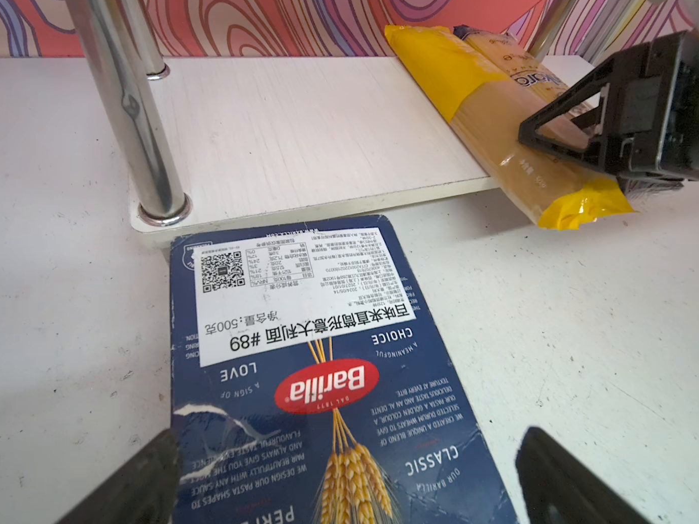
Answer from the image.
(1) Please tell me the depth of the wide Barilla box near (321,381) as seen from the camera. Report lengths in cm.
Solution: 16.3cm
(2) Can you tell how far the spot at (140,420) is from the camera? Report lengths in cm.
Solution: 20.3cm
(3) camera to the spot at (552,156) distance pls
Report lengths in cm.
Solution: 26.0cm
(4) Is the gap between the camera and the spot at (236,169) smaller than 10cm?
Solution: no
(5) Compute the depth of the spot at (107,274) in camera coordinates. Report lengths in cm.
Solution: 25.0cm
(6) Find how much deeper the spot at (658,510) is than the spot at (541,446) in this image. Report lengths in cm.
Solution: 13.9cm
